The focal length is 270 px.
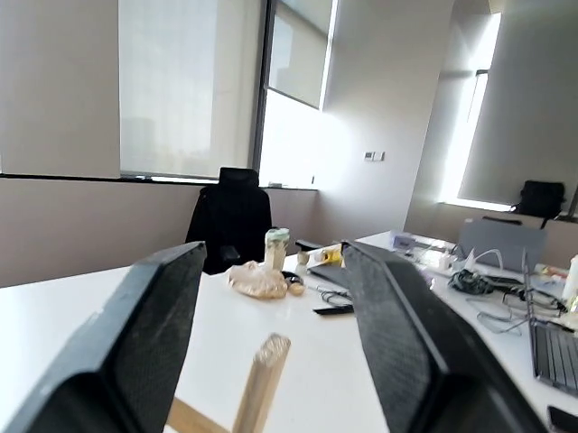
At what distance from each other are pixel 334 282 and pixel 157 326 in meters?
0.839

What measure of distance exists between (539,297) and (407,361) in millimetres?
1198

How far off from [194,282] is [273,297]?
67.8cm

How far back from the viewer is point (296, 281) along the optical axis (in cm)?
83.0

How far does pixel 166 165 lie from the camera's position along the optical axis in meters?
1.595

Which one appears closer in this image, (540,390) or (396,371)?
(396,371)

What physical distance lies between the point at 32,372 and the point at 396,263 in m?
0.585

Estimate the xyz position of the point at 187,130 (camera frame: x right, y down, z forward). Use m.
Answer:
(-0.573, -0.605, 1.636)

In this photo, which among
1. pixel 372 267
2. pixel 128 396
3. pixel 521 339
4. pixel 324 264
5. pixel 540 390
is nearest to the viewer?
pixel 128 396

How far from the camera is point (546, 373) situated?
52.5 cm

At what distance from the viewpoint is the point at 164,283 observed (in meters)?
0.070

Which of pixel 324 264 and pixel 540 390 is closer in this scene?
pixel 540 390

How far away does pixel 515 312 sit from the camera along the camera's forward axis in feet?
2.599

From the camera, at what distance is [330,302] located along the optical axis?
751 mm

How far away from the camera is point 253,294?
74.4 cm

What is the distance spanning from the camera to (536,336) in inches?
25.86

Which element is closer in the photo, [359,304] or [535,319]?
[359,304]

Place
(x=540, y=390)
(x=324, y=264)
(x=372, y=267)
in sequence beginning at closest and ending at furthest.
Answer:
(x=372, y=267) < (x=540, y=390) < (x=324, y=264)

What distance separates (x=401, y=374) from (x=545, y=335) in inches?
35.02

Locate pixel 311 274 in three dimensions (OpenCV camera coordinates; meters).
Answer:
(0.092, 0.143, 0.911)

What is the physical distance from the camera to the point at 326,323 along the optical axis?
65.6 cm

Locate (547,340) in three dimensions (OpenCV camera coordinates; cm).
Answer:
(62.9, 25.9, 64.4)

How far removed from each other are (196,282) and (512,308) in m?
1.039
